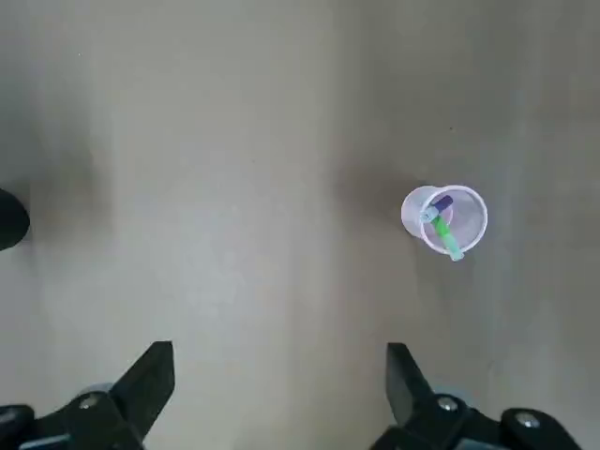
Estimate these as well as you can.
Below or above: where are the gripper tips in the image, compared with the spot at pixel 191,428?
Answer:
Above.
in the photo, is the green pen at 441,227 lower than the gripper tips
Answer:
No.
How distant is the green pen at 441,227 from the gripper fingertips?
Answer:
38.6 centimeters.
